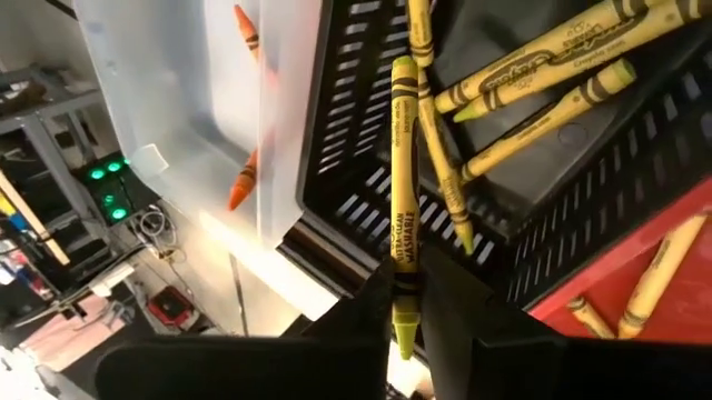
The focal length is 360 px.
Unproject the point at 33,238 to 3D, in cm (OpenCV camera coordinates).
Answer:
(-234.0, 24.8, 256.3)

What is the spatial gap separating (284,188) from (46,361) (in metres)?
4.789

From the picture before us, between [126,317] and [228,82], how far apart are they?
205.06 inches

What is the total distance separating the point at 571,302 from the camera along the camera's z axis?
6.56 inches

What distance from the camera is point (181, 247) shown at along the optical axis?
3.504 m

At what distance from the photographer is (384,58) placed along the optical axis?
144 millimetres

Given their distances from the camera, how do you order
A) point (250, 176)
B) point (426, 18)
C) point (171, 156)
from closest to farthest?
1. point (426, 18)
2. point (250, 176)
3. point (171, 156)

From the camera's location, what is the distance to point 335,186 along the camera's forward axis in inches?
7.25

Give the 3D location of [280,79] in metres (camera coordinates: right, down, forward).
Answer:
(-0.028, -0.045, 0.130)

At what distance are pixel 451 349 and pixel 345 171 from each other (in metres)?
0.127

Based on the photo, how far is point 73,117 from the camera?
2742mm

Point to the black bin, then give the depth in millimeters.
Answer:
[623, 133], 124 millimeters

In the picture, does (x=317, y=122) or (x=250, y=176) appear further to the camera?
(x=250, y=176)

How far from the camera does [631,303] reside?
151 millimetres

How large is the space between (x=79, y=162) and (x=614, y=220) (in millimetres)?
3681

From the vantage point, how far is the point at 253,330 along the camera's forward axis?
3.634m

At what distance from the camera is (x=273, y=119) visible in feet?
0.461

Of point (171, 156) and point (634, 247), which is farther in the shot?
point (171, 156)
